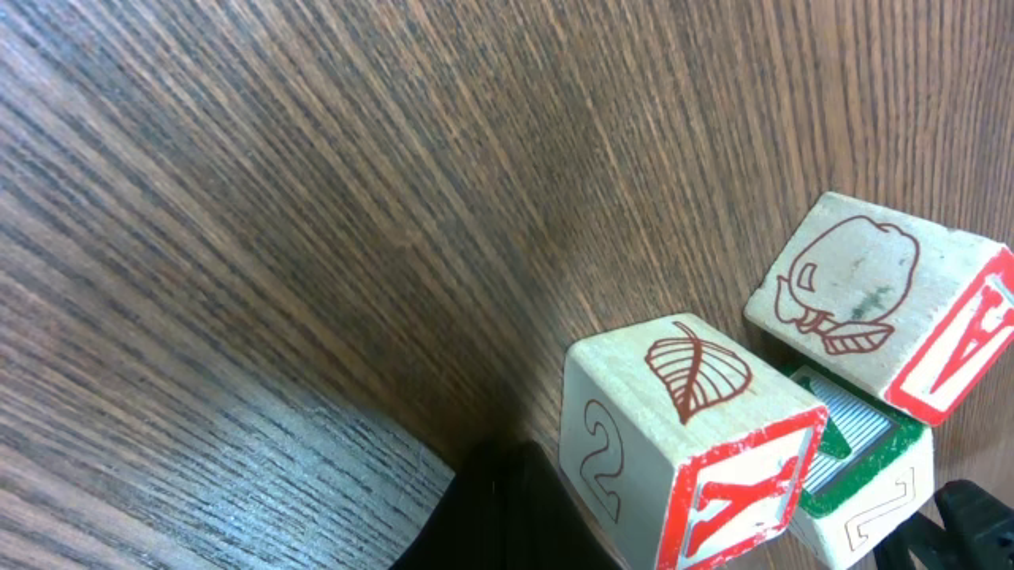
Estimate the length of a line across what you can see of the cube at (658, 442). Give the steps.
Actual span ≈ 4.3 cm
Opposite edges: (560, 442), (818, 442)
Span in the image = 818 - 560 = 258 px
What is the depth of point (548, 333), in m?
0.088
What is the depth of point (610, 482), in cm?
8.4
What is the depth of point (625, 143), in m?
0.078
